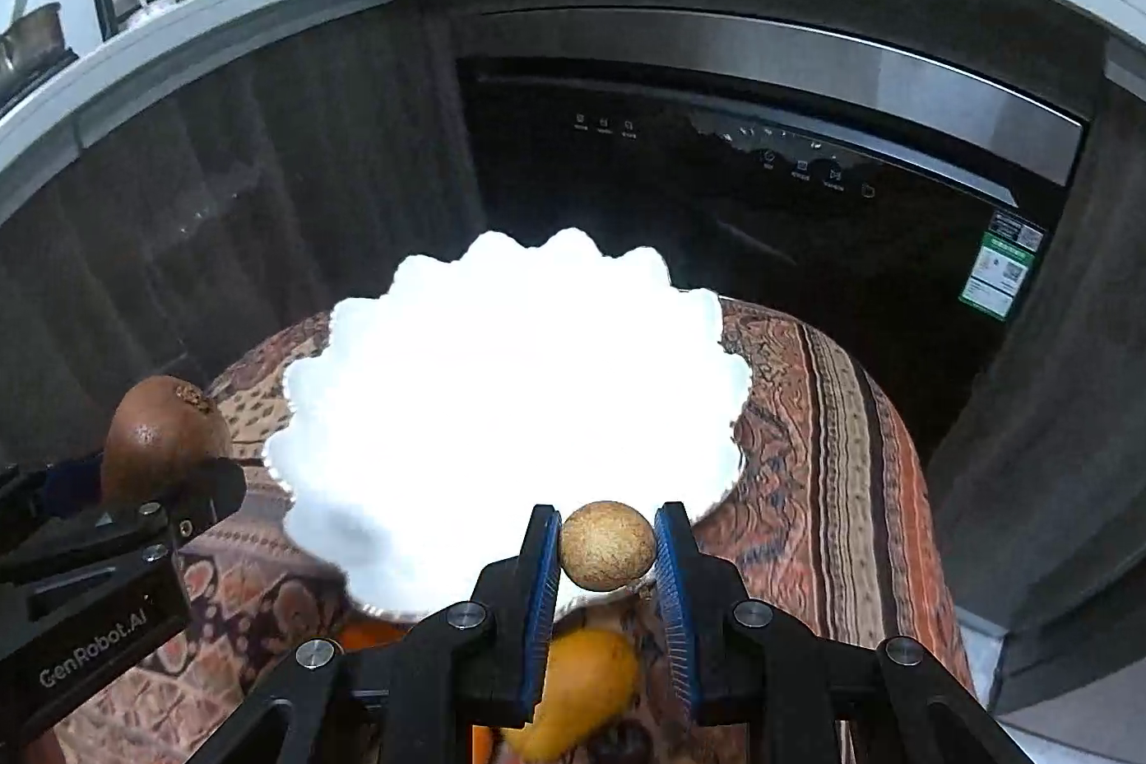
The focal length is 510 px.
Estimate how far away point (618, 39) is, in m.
0.359
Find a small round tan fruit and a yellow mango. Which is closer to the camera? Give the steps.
Small round tan fruit: at (608, 545), depth ≈ 11.3 cm
Yellow mango: at (579, 691), depth ≈ 19.3 cm
Compare the depths: 11.3 < 19.3
Answer: small round tan fruit
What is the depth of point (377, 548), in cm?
25.5
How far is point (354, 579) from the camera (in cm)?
20.8
